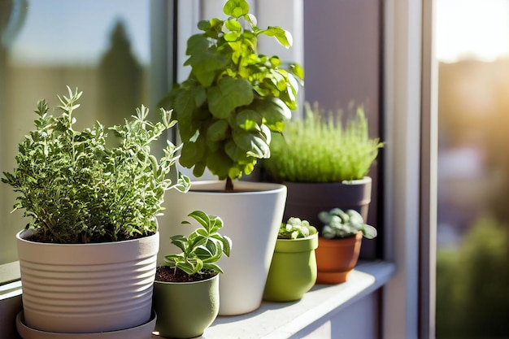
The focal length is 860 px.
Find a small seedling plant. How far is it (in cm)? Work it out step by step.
Pixel: (197, 250)
Opposite edges: (173, 280), (222, 220)
Apparent size = sqrt((222 - 173)^2 + (280 - 220)^2) = 77 px
Real size: about 8.1 cm
Depth = focal length * real size / apparent size = 860 * 8.1 / 77 = 90.5 cm
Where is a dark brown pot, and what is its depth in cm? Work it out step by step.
Pixel: (326, 198)
Opposite edges: (286, 203), (370, 193)
Apparent size = sqrt((370 - 286)^2 + (203 - 193)^2) = 85 px
Real size: about 11.6 cm
Depth = focal length * real size / apparent size = 860 * 11.6 / 85 = 117.4 cm
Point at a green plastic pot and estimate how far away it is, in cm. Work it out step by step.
Pixel: (292, 269)
Opposite edges: (276, 301), (313, 234)
Apparent size = sqrt((313 - 276)^2 + (301 - 234)^2) = 77 px
Real size: about 9.4 cm
Depth = focal length * real size / apparent size = 860 * 9.4 / 77 = 105.0 cm
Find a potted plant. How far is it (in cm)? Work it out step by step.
Pixel: (324, 162)
Opposite edges: (285, 218), (360, 106)
Apparent size = sqrt((360 - 285)^2 + (218 - 106)^2) = 135 px
Real size: about 19.0 cm
Depth = focal length * real size / apparent size = 860 * 19.0 / 135 = 121.0 cm
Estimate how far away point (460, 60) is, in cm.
160.0
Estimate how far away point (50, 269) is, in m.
0.798
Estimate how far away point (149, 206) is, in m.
0.853
